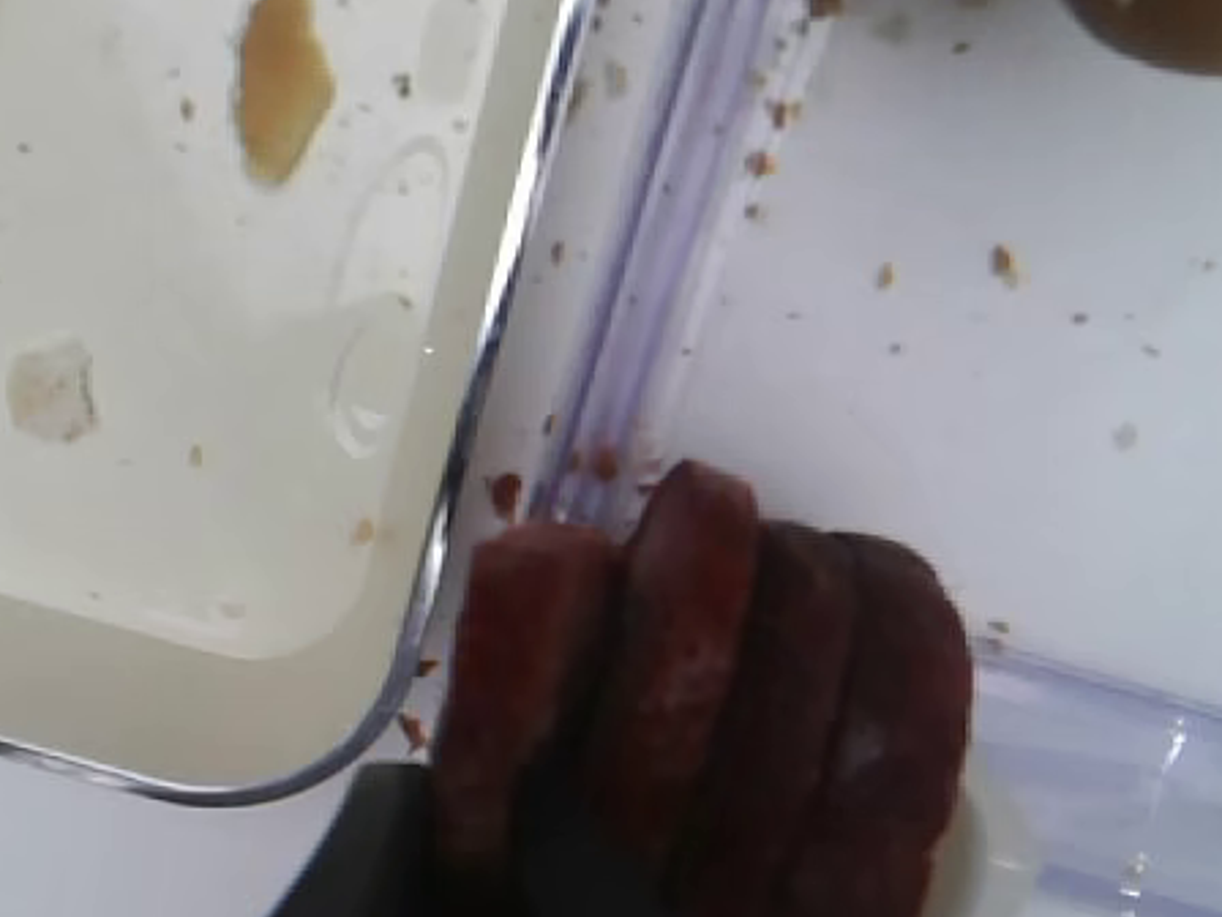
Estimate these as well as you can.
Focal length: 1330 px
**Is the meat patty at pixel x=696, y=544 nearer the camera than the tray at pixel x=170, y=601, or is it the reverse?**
The meat patty

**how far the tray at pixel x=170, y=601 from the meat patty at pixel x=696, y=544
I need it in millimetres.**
About 99 mm

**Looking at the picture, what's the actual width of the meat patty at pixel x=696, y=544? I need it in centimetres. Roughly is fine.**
About 1 cm

